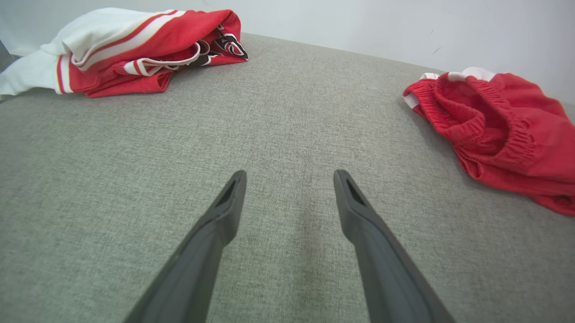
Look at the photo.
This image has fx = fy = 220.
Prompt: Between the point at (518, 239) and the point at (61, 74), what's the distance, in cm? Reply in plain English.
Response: My estimate is 39 cm.

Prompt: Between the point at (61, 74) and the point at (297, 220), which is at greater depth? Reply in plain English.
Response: The point at (61, 74) sits farther back.

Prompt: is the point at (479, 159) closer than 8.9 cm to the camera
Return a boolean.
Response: False

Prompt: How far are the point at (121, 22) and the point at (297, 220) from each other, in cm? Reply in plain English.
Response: My estimate is 21 cm.

